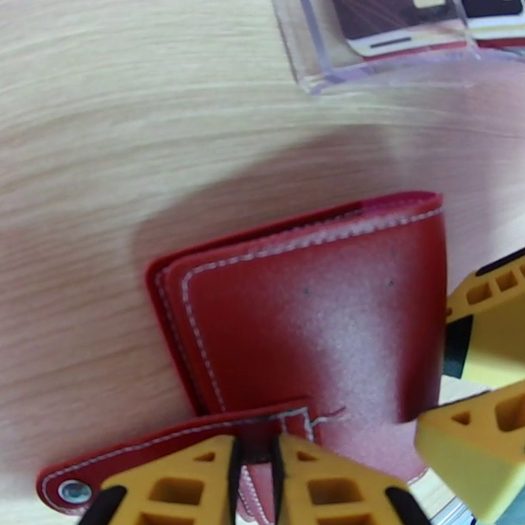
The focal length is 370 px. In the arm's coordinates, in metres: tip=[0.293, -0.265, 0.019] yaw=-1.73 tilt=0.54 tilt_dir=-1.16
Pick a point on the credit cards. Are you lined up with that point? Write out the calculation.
Credit cards: at (394, 22)
Where the gripper would land: (258, 446)
Error right in the picture ≈ 0.033 m
Error up in the picture ≈ 0.115 m
Picture right, in the arm's axes = (cos(yaw), sin(yaw)) = (cos(-1.73), sin(-1.73)) = (-0.159, -0.987)
Picture up, in the arm's axes = (-sin(yaw), cos(yaw)) = (0.987, -0.159)
Move = error right × picture right + error up × picture up = 0.033 × (-0.159, -0.987) + 0.115 × (0.987, -0.159) = (0.108, -0.051) m
New position = tip + move = (0.293, -0.265) + (0.108, -0.051) = (0.401, -0.316) m
Length of the move = √(0.108² + (-0.051)²) = 0.119 m
Lined up (within 0.02 m)? 0.119 ≥ 0.02, so no
